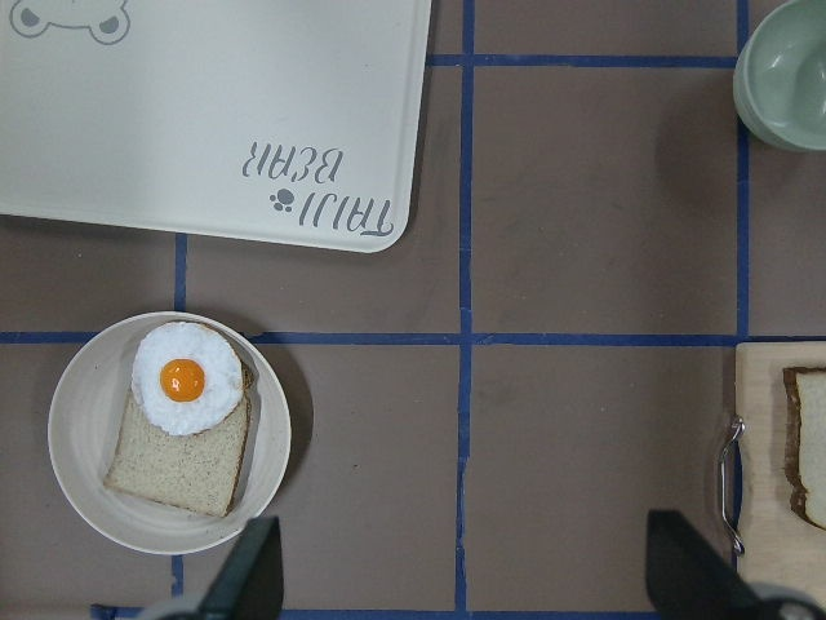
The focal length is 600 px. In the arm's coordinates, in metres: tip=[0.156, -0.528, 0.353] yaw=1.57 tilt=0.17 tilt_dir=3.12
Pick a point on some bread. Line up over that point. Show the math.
Bread: pixel (804, 384)
Going straight down, the gripper lands at: (431, 401)
Gap right in the picture ≈ 0.303 m
Gap up in the picture ≈ 0.008 m
Picture right, in the arm's axes = (cos(yaw), sin(yaw)) = (cos(1.57), sin(1.57)) = (0.001, 1.000)
Picture up, in the arm's axes = (-sin(yaw), cos(yaw)) = (-1.000, 0.001)
Move = gap right · picture right + gap up · picture up = 0.303 · (0.001, 1.000) + 0.008 · (-1.000, 0.001) = (-0.008, 0.303) m
Goal = tip + move = (0.156, -0.528) + (-0.008, 0.303) = (0.148, -0.225) m
Distance to move = √((-0.008)² + 0.303²) = 0.303 m
Lined up before the move (within 0.02 m)? 0.303 ≥ 0.02, so no
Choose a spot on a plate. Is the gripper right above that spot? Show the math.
Plate: pixel (90, 394)
Going straight down, the gripper lands at: (431, 401)
Gap right in the picture ≈ -0.287 m
Gap up in the picture ≈ 0.015 m
Picture right, in the arm's axes = (cos(yaw), sin(yaw)) = (cos(1.57), sin(1.57)) = (0.001, 1.000)
Picture up, in the arm's axes = (-sin(yaw), cos(yaw)) = (-1.000, 0.001)
Move = gap right · picture right + gap up · picture up = -0.287 · (0.001, 1.000) + 0.015 · (-1.000, 0.001) = (-0.015, -0.287) m
Goal = tip + move = (0.156, -0.528) + (-0.015, -0.287) = (0.141, -0.815) m
Distance to move = √((-0.015)² + (-0.287)²) = 0.287 m
Lined up (within 0.02 m)? 0.287 ≥ 0.02, so no
